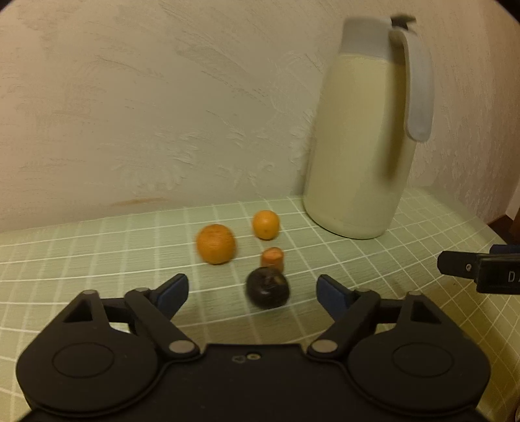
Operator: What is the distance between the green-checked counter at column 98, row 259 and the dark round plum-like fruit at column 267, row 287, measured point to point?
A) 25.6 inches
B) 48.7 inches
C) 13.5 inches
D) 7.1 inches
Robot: D)
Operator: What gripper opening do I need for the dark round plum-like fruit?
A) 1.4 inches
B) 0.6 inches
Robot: A)
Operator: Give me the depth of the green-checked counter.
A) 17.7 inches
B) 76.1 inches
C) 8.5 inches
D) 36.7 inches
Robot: C)
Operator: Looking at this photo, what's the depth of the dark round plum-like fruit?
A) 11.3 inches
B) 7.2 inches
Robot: B)
